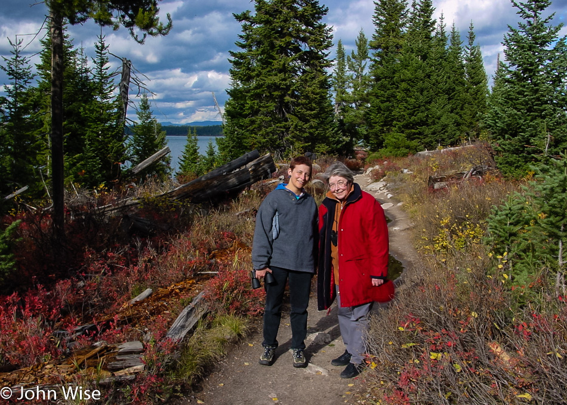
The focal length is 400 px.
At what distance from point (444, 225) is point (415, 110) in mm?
18011

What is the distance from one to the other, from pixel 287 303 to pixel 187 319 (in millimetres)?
1780

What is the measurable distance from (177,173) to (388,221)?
11.9m

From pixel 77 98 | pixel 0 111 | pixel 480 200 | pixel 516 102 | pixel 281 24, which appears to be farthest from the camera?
pixel 281 24

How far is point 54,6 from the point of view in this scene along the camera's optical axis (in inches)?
218

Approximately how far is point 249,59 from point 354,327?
20.6m

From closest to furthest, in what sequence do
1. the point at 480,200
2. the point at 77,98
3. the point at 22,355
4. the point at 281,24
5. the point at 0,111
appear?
the point at 22,355 < the point at 0,111 < the point at 480,200 < the point at 77,98 < the point at 281,24

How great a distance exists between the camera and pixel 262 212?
398cm

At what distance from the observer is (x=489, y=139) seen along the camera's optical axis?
1247 centimetres

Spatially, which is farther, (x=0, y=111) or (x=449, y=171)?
(x=449, y=171)

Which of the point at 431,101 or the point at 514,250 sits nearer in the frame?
the point at 514,250

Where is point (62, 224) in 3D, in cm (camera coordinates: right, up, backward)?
(-351, -35, -633)

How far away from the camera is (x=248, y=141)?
2189cm

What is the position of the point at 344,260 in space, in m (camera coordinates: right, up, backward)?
(0.56, -0.54, -3.69)

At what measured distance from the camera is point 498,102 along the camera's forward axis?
33.2 feet

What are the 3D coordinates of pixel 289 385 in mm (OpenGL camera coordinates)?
(55, -1783, -3867)

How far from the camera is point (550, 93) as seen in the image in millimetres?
9250

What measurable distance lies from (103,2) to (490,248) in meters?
6.16

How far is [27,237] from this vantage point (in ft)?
21.5

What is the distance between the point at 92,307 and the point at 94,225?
6.65 ft

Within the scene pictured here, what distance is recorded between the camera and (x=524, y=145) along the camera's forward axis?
31.3ft

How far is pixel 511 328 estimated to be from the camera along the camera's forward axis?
9.92 feet

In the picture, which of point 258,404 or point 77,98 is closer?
point 258,404
